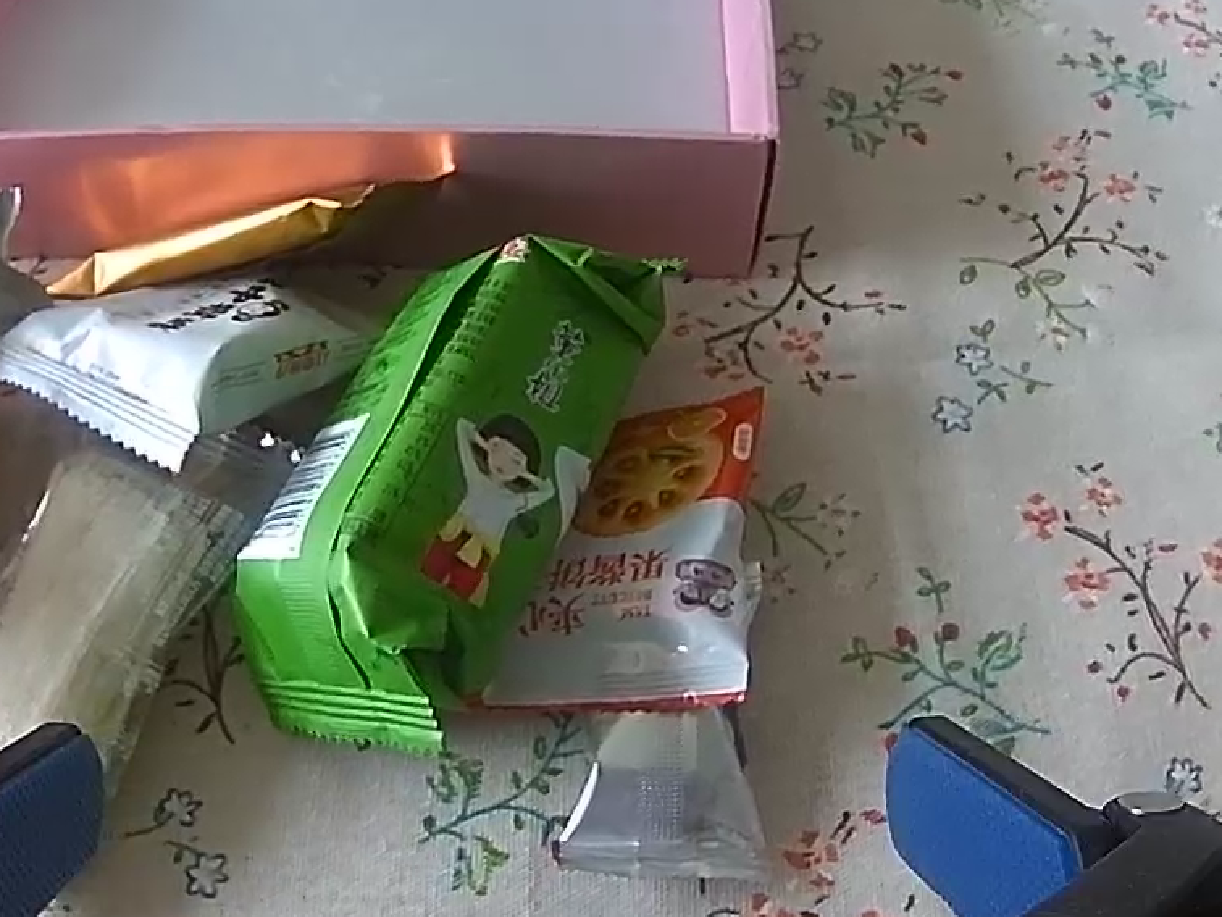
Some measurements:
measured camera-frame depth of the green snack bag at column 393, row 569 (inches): 7.8
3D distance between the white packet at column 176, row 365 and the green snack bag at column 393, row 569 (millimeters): 64
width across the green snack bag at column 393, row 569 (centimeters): 4.6
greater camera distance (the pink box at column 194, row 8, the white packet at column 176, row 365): pink box
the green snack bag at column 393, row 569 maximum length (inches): 4.1
